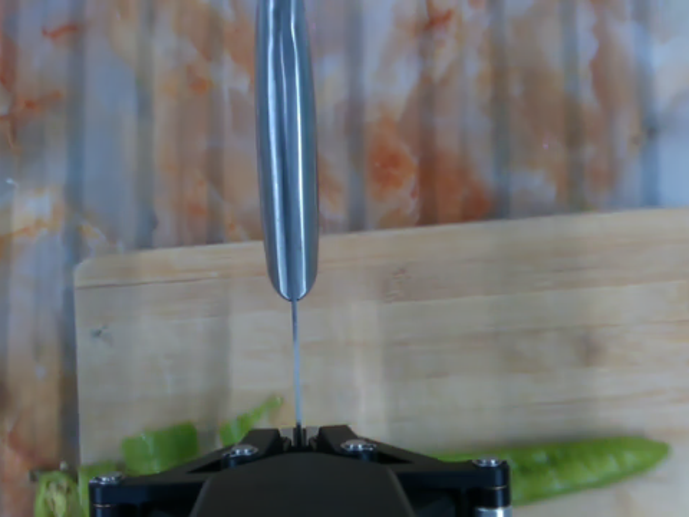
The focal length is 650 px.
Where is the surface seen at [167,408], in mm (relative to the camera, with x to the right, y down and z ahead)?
(-93, 79, 335)

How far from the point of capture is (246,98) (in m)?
0.371

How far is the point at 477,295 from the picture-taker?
34.2 centimetres

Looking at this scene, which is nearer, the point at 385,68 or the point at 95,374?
the point at 95,374

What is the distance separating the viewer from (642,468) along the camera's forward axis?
32.7cm

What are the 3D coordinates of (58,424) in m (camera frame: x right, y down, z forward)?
(-0.159, 0.092, 0.351)

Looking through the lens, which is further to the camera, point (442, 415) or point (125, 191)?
point (125, 191)

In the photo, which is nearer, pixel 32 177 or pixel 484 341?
pixel 484 341

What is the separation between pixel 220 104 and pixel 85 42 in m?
0.088

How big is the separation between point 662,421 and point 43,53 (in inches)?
15.46

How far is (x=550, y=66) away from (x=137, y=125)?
0.236 metres

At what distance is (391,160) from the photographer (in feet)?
1.207

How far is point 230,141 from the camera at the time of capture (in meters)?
0.368

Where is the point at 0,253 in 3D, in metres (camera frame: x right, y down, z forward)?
(-0.196, -0.003, 0.360)

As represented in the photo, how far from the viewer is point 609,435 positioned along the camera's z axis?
33.5cm

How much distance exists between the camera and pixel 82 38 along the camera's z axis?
37.3 cm

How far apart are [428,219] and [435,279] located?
0.039m

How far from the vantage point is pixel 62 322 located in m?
0.356

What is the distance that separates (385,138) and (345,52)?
5.5cm

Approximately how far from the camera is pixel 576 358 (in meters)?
0.339

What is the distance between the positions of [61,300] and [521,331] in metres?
0.252
